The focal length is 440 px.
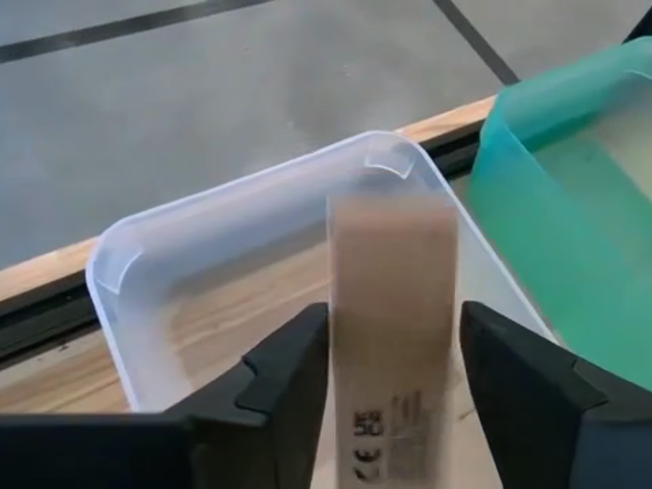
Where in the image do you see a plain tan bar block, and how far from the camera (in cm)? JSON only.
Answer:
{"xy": [390, 299], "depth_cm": 9.8}

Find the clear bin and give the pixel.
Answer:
(194,232)

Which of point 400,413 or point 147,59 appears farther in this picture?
point 147,59

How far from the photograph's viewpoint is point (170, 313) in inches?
7.87

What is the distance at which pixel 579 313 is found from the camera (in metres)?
0.187

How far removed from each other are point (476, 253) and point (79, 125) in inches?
55.35

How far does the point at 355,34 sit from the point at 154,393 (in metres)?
1.571

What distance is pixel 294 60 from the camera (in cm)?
145.3

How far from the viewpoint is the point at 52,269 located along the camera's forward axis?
7.93 inches

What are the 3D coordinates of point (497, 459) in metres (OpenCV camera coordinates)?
(0.034, 0.042, 0.083)

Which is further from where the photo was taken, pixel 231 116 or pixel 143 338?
pixel 231 116

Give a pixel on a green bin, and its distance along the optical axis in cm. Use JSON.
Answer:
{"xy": [629, 204], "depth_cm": 24.3}

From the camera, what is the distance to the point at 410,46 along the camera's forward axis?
1519mm

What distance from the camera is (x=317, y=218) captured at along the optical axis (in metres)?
0.211

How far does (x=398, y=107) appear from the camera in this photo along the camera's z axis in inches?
54.80

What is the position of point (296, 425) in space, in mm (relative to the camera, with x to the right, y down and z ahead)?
(-5, 29, 71)

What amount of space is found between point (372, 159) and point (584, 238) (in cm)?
9.0

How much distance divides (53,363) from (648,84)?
325 millimetres

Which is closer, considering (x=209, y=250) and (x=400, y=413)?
(x=400, y=413)

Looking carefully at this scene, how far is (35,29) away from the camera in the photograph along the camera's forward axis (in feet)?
4.749
